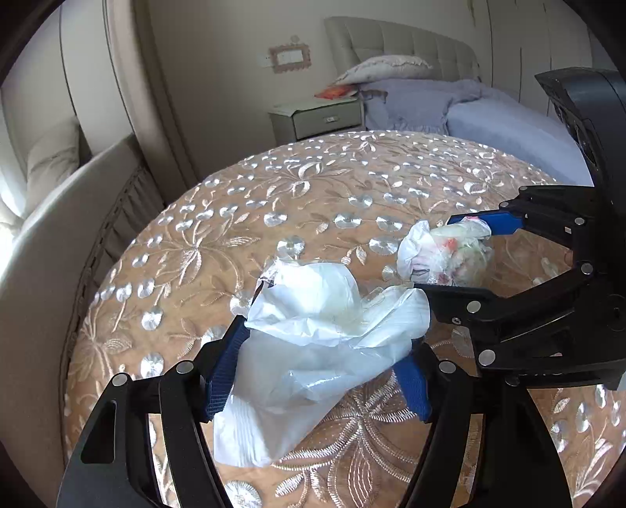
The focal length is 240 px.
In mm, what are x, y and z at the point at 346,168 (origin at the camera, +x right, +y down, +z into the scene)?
(41, -120, 291)

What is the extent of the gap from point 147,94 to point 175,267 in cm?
80.5

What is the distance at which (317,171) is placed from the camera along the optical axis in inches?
11.57

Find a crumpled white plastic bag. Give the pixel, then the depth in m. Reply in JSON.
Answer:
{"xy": [313, 351], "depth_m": 0.088}

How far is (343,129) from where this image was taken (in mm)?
1249

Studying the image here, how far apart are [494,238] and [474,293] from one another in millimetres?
130

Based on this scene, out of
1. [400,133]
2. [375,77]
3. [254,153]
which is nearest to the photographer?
[400,133]

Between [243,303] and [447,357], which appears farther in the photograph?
[243,303]

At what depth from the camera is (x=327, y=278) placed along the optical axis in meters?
0.098

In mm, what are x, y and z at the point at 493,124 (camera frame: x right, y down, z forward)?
(713, -546, 637)

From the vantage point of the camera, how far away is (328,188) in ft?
0.857

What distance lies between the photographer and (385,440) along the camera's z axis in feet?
0.310

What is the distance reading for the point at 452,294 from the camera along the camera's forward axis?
0.101 m

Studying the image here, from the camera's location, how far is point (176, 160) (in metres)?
0.762

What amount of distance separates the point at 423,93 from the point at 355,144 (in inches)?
36.88

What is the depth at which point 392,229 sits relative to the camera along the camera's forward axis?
0.200 meters

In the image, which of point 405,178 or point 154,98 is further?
point 154,98

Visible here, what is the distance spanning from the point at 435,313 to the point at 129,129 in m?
1.096
